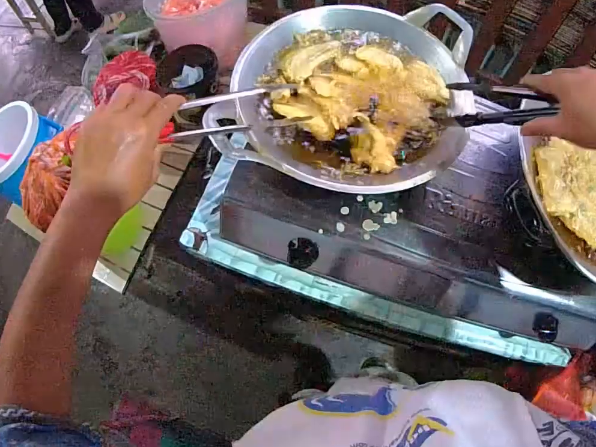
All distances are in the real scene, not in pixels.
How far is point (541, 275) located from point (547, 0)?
3.525 feet

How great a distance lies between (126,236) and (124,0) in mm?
1781

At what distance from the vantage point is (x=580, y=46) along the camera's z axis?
94.8 centimetres

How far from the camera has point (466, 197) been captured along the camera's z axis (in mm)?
528

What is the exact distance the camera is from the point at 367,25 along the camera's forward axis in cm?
52.8

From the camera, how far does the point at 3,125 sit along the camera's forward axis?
679mm

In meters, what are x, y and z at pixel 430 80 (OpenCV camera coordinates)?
(0.192, -0.208, 0.486)

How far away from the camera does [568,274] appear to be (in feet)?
1.531

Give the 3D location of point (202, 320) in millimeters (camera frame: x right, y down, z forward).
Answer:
(-341, 344, 1251)

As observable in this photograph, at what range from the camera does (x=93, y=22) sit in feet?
5.497

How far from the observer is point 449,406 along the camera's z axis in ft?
0.780

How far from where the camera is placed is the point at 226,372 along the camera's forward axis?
1203 millimetres

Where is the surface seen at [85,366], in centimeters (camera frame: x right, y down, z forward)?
(-87.4, 58.7, 125.1)

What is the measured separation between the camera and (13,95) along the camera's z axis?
1.887 metres

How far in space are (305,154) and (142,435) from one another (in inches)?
50.16
